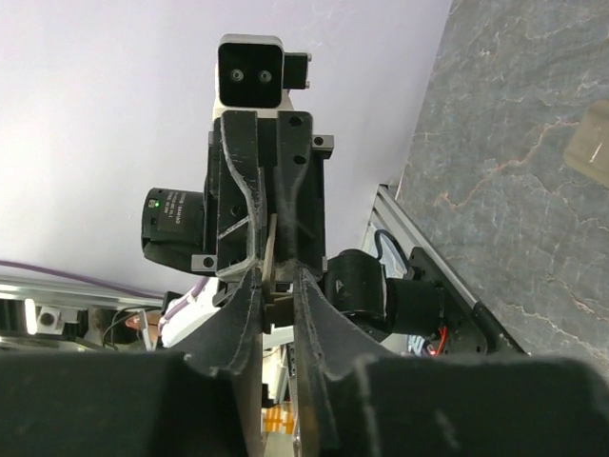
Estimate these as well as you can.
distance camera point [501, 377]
33mm
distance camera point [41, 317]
745mm
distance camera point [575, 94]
332mm
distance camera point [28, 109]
621mm
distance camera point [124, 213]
712mm
